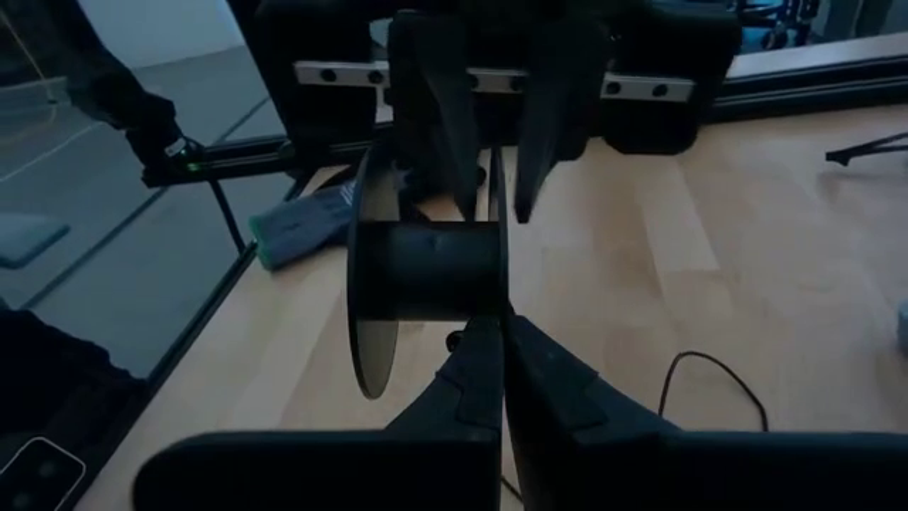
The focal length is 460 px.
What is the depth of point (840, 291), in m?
0.297
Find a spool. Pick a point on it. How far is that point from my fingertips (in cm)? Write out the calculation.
Where the fingertips would meet: at (501, 336), depth ≈ 10.9 cm
Spool: at (427, 267), depth ≈ 11.7 cm
Forward = object depth - fingertip depth = 11.7 - 10.9 = 0.8 cm
Right of the fingertips ≈ -1.8 cm
Down from the fingertips ≈ -1.6 cm
Distance = √(forward² + right² + down²) = √(0.8² + (-1.8)² + (-1.6)²) = 2.5 cm
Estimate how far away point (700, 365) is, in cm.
27.8
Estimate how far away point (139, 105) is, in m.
0.608
